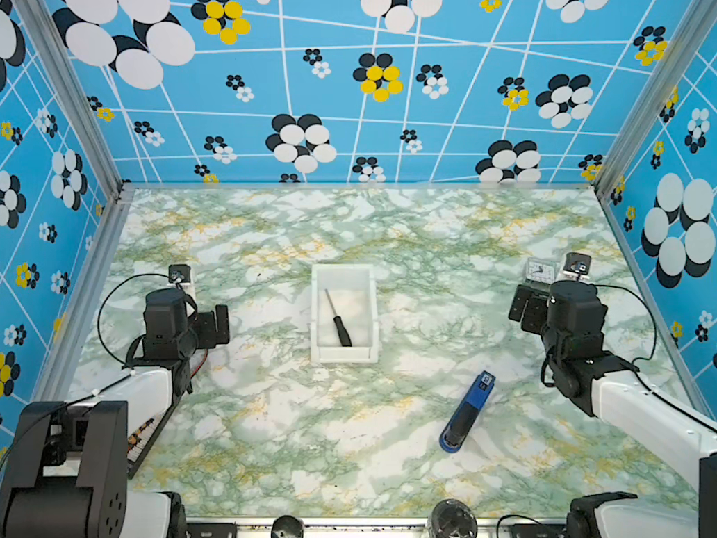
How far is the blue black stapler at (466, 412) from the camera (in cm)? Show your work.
Endpoints: (443, 451), (489, 372)
Physical span ~ 15.4 cm
Span in the image = sqrt((489 - 443)**2 + (451 - 372)**2) = 91 px
Focal length ~ 510 px
Distance = focal length * physical span / span in the image = 510 * 15.4 / 91 = 86.3 cm
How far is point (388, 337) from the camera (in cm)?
97.4
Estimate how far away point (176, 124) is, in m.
1.137
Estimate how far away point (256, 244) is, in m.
1.120
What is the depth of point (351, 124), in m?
1.142
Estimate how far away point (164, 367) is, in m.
0.667
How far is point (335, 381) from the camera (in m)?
0.919
